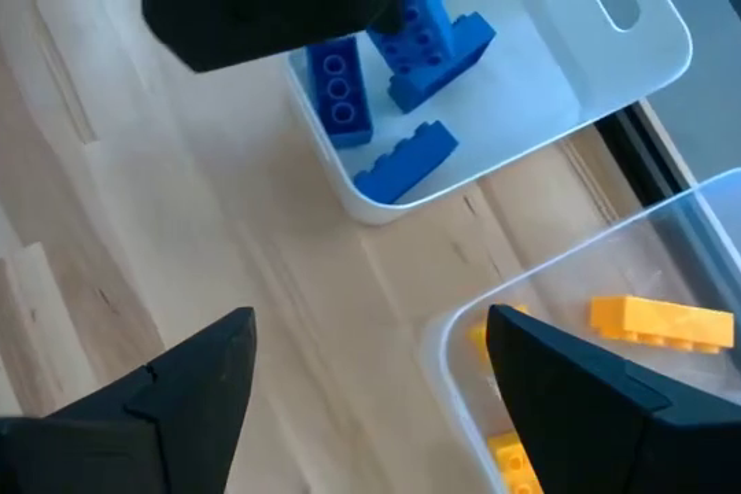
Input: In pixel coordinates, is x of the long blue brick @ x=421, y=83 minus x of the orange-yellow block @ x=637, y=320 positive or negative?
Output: negative
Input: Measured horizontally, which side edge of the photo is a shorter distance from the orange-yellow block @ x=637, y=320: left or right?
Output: right
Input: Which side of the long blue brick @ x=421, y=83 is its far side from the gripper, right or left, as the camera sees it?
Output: right
